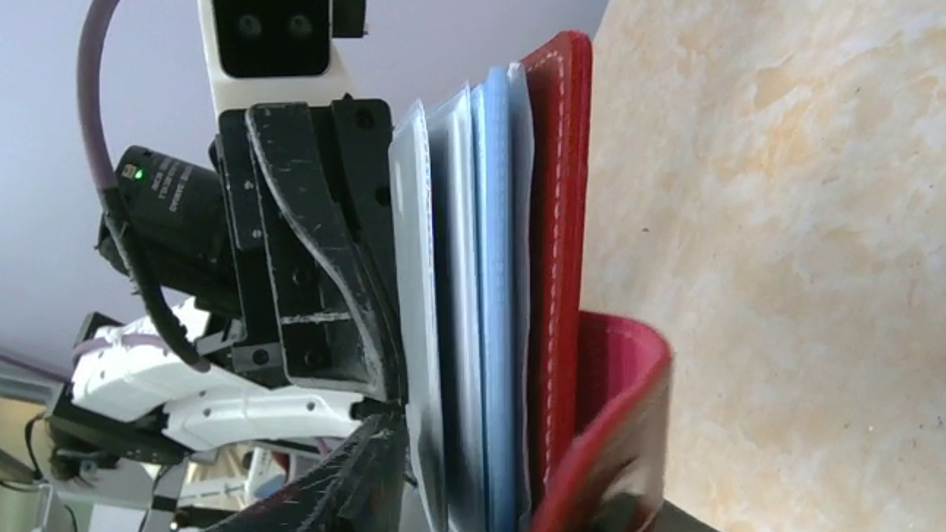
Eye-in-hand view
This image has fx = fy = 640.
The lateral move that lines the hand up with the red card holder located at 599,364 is 2 cm to the right.
